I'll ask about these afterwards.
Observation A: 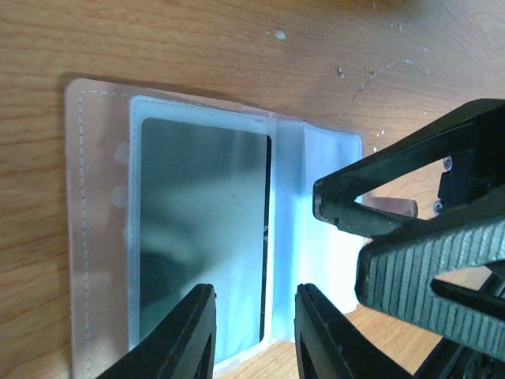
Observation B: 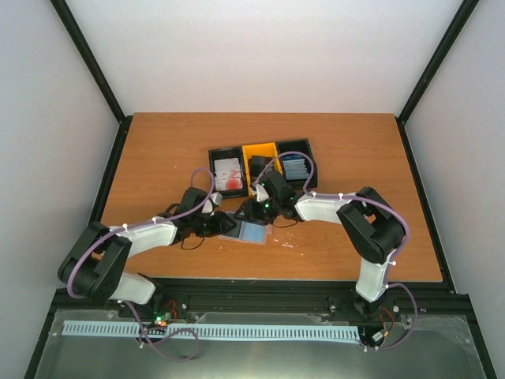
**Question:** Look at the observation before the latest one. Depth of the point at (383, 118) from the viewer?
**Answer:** approximately 206 millimeters

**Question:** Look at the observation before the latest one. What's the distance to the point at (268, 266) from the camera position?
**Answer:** approximately 128 millimeters

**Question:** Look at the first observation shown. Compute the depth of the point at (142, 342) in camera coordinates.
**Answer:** approximately 60 millimeters

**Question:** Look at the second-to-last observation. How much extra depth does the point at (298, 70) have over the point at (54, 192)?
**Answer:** approximately 63 millimeters

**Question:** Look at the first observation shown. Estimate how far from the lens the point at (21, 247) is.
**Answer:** approximately 82 millimeters

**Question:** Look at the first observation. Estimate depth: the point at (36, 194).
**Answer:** approximately 83 millimeters

